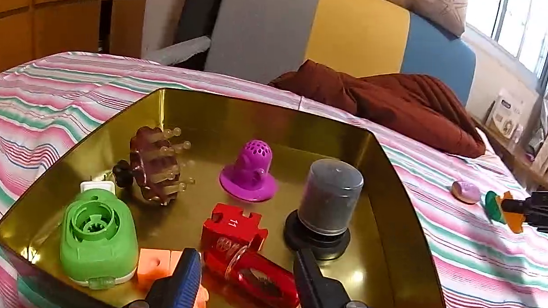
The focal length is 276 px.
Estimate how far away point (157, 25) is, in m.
1.247
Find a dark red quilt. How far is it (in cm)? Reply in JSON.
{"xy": [387, 102], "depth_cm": 50.3}
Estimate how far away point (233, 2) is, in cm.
91.7
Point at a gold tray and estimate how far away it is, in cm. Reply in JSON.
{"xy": [392, 182], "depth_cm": 23.4}
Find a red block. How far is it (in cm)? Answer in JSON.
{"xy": [232, 227], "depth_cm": 19.8}
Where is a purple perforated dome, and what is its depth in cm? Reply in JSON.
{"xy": [251, 173], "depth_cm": 24.6}
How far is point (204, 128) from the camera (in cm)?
34.0
